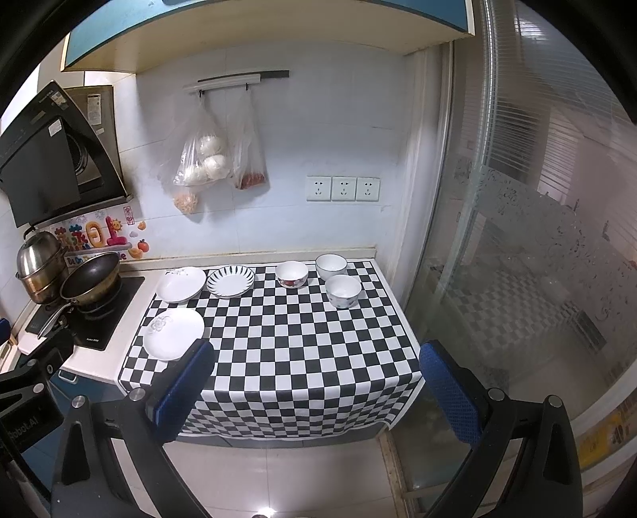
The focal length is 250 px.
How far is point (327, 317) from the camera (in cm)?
76.1
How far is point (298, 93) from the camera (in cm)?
64.0
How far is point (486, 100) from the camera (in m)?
0.385
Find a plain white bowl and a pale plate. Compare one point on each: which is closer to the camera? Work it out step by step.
Plain white bowl: at (330, 265), depth ≈ 90.1 cm
Pale plate: at (175, 328), depth ≈ 68.9 cm
Depths: 68.9 < 90.1
Closer: pale plate
